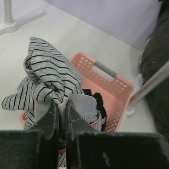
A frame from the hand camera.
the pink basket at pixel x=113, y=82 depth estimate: 511 millimetres
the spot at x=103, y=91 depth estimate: 544 millimetres
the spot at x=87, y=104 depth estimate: 159 millimetres
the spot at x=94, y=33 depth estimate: 716 millimetres
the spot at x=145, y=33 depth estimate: 698 millimetres
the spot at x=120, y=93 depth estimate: 524 millimetres
